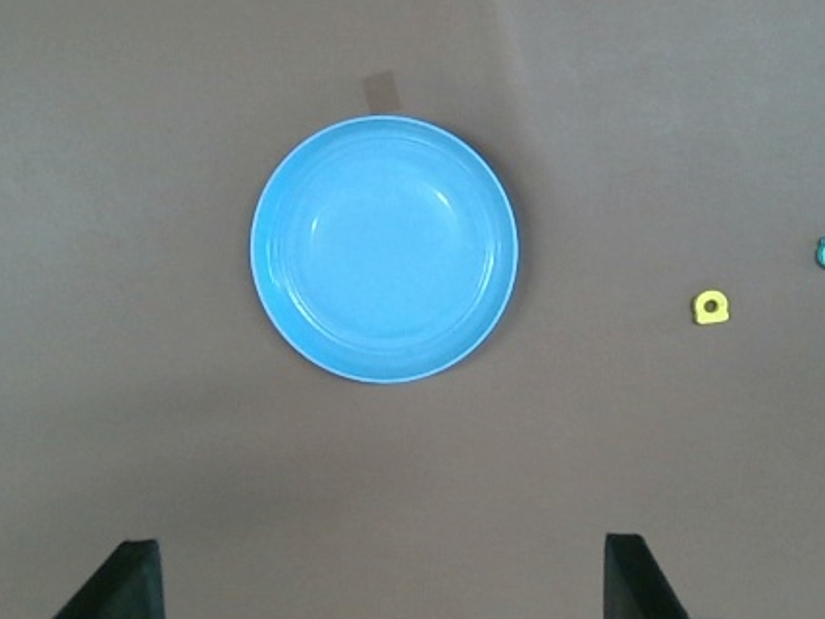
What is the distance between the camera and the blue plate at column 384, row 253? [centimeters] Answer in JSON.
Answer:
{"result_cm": 57.0}
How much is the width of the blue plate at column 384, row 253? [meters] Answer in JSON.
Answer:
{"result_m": 0.199}
